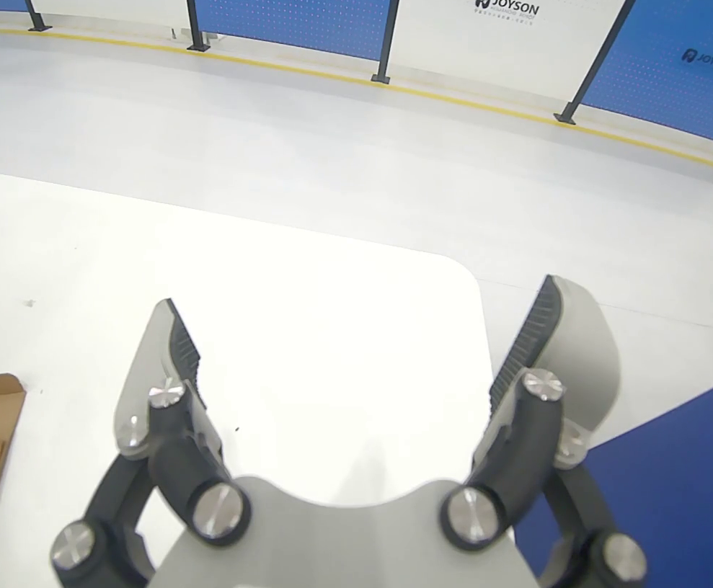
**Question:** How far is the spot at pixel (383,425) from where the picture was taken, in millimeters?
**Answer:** 305 mm

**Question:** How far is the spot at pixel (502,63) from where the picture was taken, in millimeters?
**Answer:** 2432 mm

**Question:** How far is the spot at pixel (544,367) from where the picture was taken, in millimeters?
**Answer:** 90 mm

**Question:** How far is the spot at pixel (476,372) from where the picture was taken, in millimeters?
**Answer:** 354 mm

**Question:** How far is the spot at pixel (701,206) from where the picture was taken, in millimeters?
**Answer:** 2090 mm

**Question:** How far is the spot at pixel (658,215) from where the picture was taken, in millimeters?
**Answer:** 1934 mm

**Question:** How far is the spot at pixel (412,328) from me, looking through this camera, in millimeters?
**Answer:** 376 mm

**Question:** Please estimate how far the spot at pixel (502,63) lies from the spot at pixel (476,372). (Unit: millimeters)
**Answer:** 2879 mm

